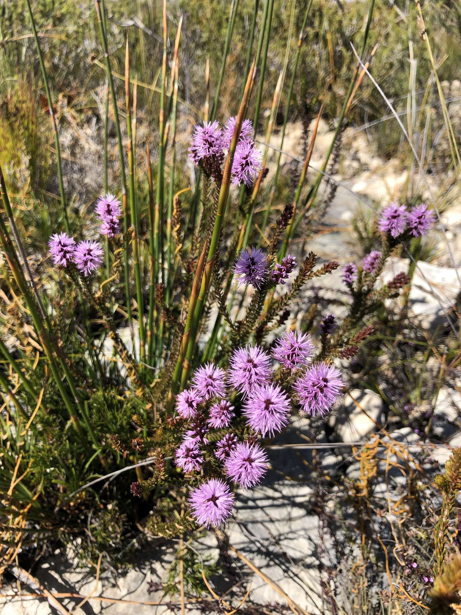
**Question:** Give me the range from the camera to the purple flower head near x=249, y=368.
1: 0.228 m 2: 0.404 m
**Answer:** 1

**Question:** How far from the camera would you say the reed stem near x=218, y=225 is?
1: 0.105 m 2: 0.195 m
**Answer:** 2

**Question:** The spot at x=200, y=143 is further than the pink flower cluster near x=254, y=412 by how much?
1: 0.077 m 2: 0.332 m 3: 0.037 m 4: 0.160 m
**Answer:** 3

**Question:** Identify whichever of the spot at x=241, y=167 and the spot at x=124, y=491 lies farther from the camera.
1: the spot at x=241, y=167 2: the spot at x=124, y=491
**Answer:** 2

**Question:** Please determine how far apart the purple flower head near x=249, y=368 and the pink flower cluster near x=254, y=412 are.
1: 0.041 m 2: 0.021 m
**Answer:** 2

